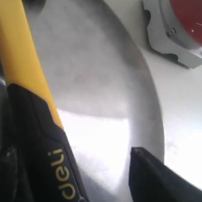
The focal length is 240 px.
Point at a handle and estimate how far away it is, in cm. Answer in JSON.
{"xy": [22, 67], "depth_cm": 14.4}
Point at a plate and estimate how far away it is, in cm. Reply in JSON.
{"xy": [107, 87], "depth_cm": 20.9}
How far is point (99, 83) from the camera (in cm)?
20.6
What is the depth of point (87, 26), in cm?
22.3
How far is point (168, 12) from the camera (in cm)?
23.8
